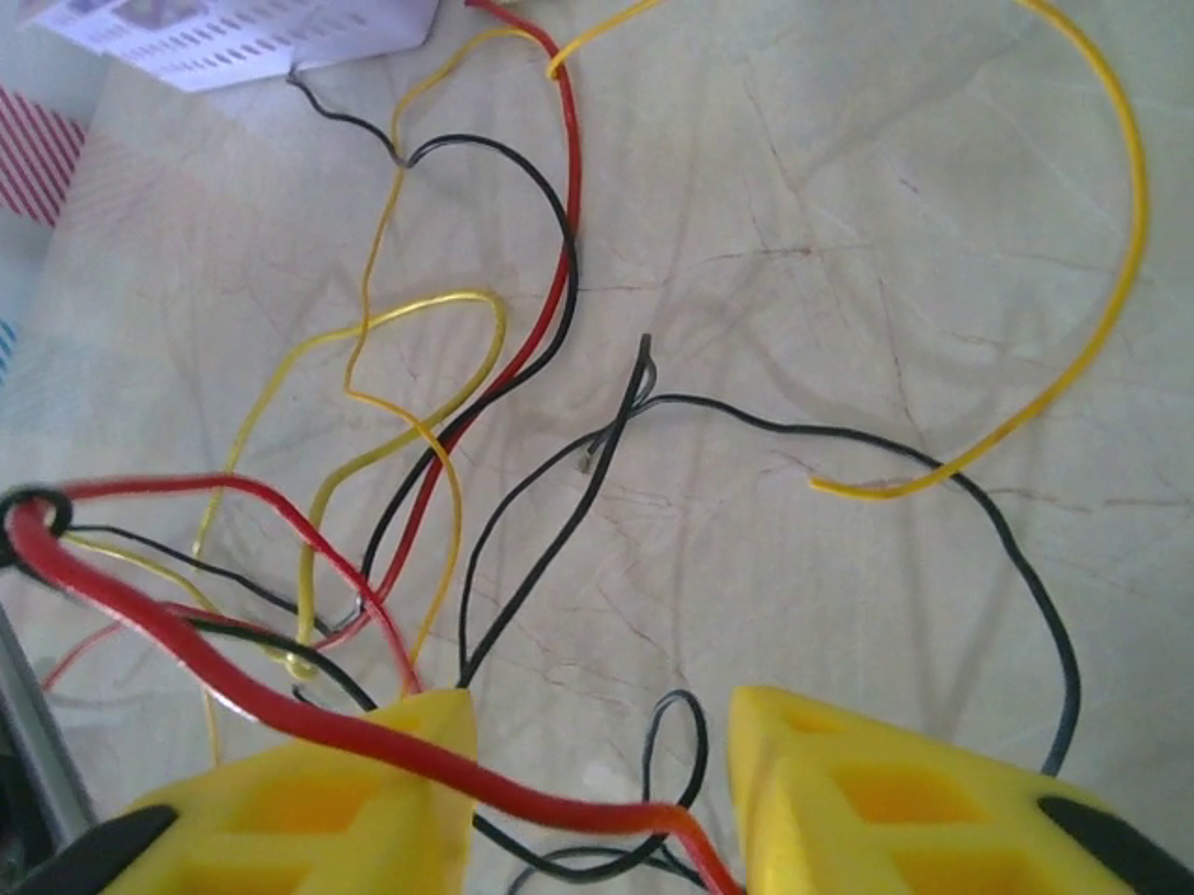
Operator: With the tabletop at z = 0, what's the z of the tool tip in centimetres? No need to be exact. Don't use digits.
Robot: Six centimetres.
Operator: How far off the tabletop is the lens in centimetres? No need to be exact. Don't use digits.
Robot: Fourteen centimetres.
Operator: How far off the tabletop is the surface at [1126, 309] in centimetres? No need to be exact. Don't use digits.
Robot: Zero centimetres.
